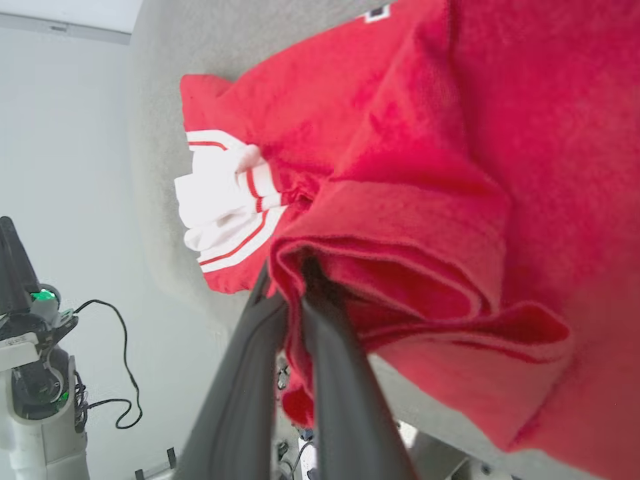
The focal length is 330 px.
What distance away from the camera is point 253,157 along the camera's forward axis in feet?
0.695

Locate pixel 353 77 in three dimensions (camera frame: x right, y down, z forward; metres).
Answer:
(0.016, -0.077, 0.156)

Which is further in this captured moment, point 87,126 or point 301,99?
point 87,126

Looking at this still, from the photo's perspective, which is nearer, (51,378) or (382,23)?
(382,23)

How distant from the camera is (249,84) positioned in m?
0.201

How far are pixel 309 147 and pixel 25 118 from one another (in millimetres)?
887

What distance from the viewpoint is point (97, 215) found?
2.647 feet

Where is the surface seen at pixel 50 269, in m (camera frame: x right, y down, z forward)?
(-0.665, 0.074, 0.744)

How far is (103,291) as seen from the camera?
0.826 metres

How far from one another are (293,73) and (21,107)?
2.890ft

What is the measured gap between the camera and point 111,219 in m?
0.828

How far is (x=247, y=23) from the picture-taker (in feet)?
0.760

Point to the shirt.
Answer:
(531, 166)

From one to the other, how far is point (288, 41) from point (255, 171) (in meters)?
0.081

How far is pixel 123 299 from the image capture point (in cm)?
85.5

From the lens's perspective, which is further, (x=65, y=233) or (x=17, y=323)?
(x=65, y=233)

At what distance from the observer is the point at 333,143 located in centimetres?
17.3

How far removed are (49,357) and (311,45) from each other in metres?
0.346
